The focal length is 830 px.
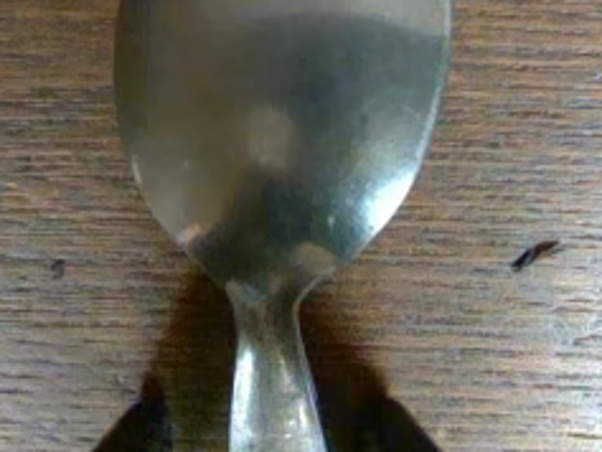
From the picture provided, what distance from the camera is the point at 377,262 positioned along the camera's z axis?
90mm

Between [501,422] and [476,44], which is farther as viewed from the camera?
[501,422]

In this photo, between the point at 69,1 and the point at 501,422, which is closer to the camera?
the point at 69,1

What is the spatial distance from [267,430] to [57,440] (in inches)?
1.05

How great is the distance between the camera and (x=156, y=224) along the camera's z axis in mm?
87

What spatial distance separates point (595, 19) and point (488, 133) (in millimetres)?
15

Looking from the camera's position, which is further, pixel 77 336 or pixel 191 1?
pixel 77 336

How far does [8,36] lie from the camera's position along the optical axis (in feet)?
0.253

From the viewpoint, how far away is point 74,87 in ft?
0.262

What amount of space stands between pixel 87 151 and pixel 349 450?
4.7 centimetres

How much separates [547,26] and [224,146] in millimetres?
33

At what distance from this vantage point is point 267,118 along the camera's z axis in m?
0.074

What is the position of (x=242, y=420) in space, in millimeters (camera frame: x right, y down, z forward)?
(-6, 21, 92)

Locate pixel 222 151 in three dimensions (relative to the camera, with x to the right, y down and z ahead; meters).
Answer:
(-0.007, -0.007, 0.075)

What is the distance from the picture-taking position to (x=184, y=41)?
0.239ft

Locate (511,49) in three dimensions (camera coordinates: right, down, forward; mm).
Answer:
(20, -17, 80)

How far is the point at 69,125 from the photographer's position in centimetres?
8.2

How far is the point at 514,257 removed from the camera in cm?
9.0

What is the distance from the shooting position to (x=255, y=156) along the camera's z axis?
0.247ft

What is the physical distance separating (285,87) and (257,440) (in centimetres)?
4.1
